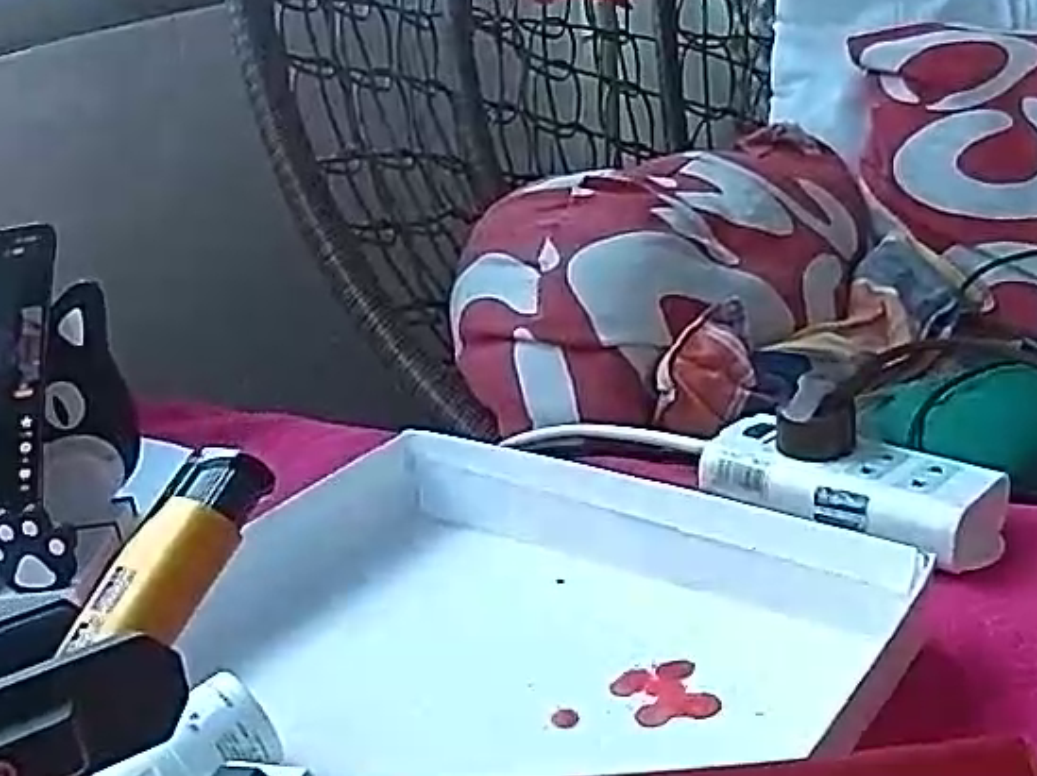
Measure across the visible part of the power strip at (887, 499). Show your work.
Real size ≈ 13.2 cm
Edge pixels: (701, 453), (1003, 528)
Apparent size = sqrt((1003 - 701)^2 + (528 - 453)^2) = 311 px
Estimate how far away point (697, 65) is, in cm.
94.5
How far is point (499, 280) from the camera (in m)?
0.62
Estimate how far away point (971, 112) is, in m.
0.84
